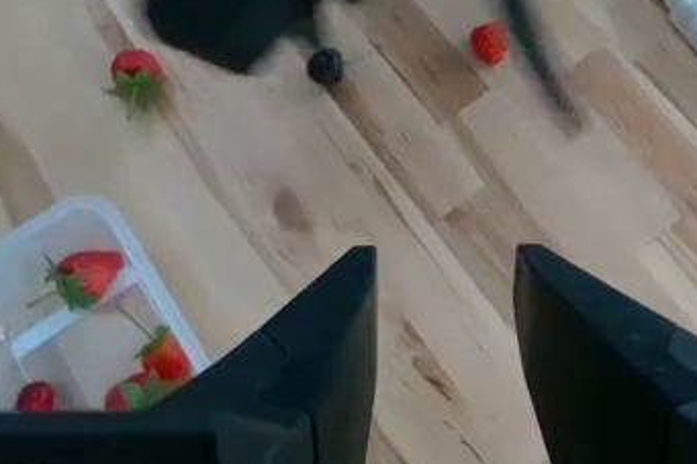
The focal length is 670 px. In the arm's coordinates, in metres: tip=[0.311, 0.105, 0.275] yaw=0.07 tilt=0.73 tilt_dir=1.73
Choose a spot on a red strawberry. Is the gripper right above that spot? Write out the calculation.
Red strawberry: pixel (135, 66)
Where the gripper would land: (449, 374)
Offset right in the picture ~ -0.195 m
Offset up in the picture ~ 0.186 m
Picture right, in the arm's axes = (cos(yaw), sin(yaw)) = (cos(0.07), sin(0.07)) = (0.998, 0.070)
Picture up, in the arm's axes = (-sin(yaw), cos(yaw)) = (-0.070, 0.998)
Move = offset right * picture right + offset up * picture up = -0.195 * (0.998, 0.070) + 0.186 * (-0.070, 0.998) = (-0.208, 0.172) m
New position = tip + move = (0.311, 0.105) + (-0.208, 0.172) = (0.103, 0.277) m
Length of the move = sqrt((-0.208)**2 + 0.172**2) = 0.270 m
Lined up (within 0.02 m)? 0.270 >= 0.02, so no
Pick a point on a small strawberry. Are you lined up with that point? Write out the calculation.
Small strawberry: pixel (80, 276)
Where the gripper would land: (449, 374)
Offset right in the picture ~ -0.209 m
Offset up in the picture ~ 0.051 m
Picture right, in the arm's axes = (cos(yaw), sin(yaw)) = (cos(0.07), sin(0.07)) = (0.998, 0.070)
Picture up, in the arm's axes = (-sin(yaw), cos(yaw)) = (-0.070, 0.998)
Move = offset right * picture right + offset up * picture up = -0.209 * (0.998, 0.070) + 0.051 * (-0.070, 0.998) = (-0.212, 0.036) m
New position = tip + move = (0.311, 0.105) + (-0.212, 0.036) = (0.099, 0.141) m
Length of the move = sqrt((-0.212)**2 + 0.036**2) = 0.215 m
Lined up (within 0.02 m)? 0.215 >= 0.02, so no
